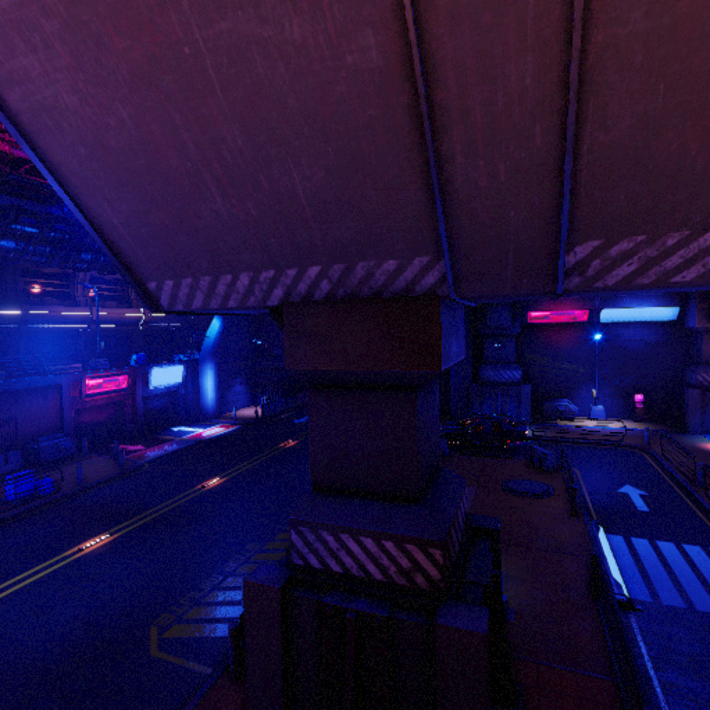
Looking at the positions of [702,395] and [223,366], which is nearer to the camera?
[702,395]

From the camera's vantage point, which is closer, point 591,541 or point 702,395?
point 591,541

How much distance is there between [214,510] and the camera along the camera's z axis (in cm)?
1777

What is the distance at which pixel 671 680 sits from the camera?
922 cm

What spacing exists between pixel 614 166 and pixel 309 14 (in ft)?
11.6

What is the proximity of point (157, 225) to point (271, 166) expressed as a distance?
245 centimetres

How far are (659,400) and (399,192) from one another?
33422 mm

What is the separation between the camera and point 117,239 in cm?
742

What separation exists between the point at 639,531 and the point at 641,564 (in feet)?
8.11

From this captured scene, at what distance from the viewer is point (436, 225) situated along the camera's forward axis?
19.2 feet

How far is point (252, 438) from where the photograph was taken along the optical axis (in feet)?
96.6

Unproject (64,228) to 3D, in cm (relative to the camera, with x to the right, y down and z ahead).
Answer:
(-1326, -578, 1970)

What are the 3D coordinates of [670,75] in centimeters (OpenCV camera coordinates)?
(289, -257, 411)

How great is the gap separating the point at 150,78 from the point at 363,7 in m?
2.71

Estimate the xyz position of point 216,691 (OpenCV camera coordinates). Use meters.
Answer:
(-2.71, 6.51, 8.71)

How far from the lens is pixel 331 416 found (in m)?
7.93

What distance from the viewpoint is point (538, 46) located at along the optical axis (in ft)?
13.6

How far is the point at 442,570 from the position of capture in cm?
700

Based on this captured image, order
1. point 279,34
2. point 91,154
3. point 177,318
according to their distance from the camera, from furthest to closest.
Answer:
point 177,318 → point 91,154 → point 279,34

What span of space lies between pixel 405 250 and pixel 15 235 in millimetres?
19451

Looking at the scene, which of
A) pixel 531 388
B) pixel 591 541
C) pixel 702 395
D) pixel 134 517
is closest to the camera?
pixel 591 541

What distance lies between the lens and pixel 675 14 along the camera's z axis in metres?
3.79

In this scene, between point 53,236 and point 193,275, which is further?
point 53,236
